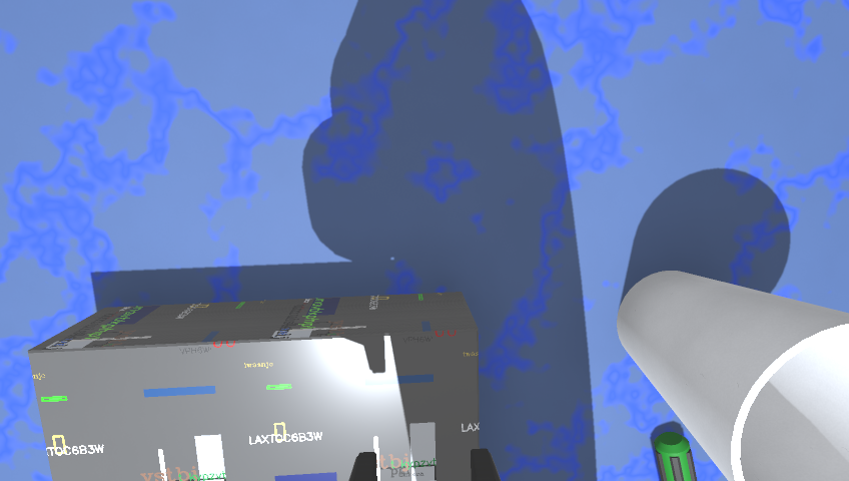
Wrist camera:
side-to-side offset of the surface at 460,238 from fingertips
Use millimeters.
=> 20mm to the right
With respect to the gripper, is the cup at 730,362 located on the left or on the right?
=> right
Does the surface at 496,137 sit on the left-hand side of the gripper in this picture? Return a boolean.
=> false
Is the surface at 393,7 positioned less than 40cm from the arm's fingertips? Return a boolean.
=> true
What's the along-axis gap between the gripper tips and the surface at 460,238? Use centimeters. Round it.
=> 11cm
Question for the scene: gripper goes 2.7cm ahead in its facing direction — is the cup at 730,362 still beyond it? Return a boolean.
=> false
